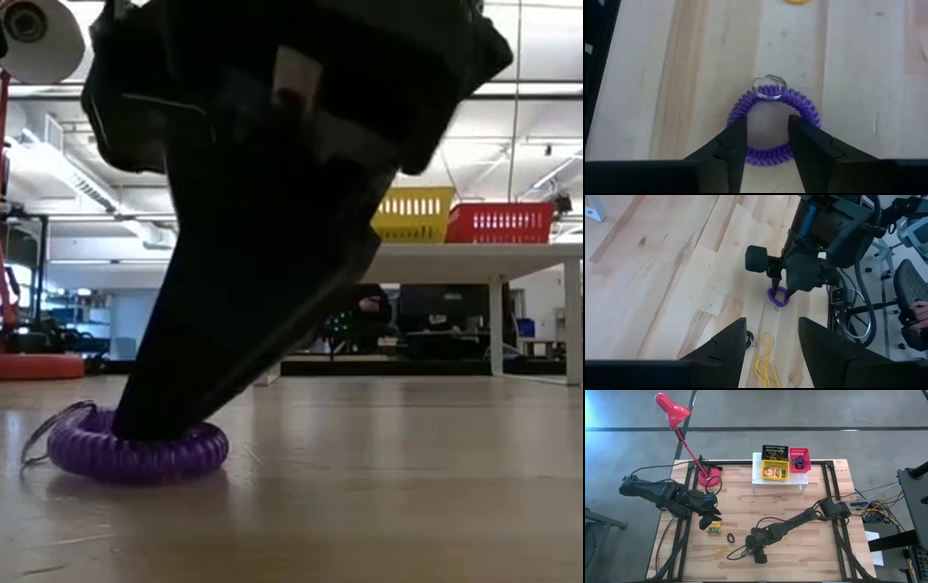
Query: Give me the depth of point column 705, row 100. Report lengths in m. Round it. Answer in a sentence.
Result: Its depth is about 0.12 meters.
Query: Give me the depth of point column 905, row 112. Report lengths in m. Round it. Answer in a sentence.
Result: Its depth is about 0.09 meters.
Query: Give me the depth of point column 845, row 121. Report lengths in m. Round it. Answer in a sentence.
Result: Its depth is about 0.09 meters.
